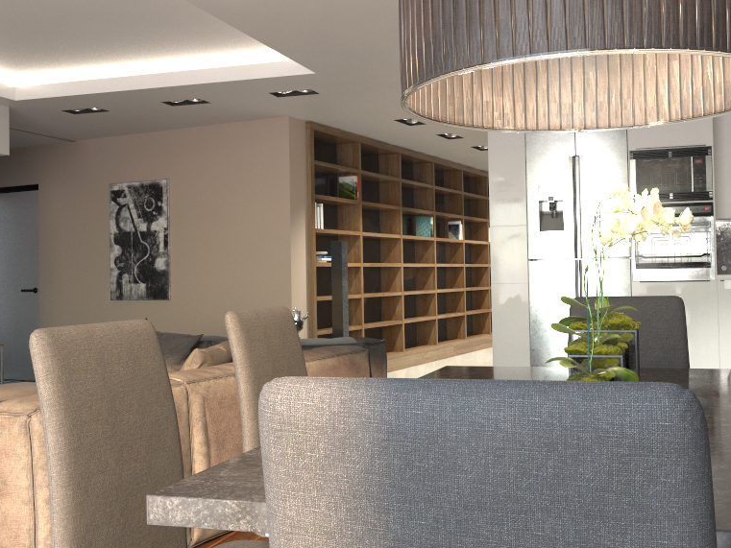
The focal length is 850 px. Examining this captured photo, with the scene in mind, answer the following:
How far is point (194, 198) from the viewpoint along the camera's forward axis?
8.16m

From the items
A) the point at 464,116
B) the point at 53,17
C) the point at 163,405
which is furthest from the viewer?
the point at 53,17

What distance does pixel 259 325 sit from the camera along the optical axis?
7.66ft

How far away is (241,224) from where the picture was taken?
25.9 feet

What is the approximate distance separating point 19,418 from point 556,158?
5.48 metres

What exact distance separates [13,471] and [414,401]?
2.39 metres

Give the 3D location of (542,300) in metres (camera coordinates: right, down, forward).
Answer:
(1.54, 0.23, 7.30)

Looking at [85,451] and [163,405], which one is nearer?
[85,451]

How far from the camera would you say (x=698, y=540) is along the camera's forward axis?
63 cm

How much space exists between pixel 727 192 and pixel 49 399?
6.61m

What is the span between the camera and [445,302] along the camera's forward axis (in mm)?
11216

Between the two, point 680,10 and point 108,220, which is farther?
point 108,220

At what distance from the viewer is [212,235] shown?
8062 millimetres

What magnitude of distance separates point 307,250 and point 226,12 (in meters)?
3.45

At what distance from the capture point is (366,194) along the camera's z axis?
937 centimetres

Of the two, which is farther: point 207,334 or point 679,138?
point 207,334

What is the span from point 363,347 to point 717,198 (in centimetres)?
401

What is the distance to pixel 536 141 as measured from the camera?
24.0ft

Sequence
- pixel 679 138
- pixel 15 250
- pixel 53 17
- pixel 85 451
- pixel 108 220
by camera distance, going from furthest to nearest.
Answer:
pixel 15 250 → pixel 108 220 → pixel 679 138 → pixel 53 17 → pixel 85 451

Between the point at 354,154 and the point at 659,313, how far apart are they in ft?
20.5

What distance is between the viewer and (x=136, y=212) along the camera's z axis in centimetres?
848

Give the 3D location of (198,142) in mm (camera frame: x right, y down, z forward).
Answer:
(-1579, -1253, 8137)

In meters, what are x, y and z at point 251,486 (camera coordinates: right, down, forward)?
(-0.16, 0.29, 1.20)
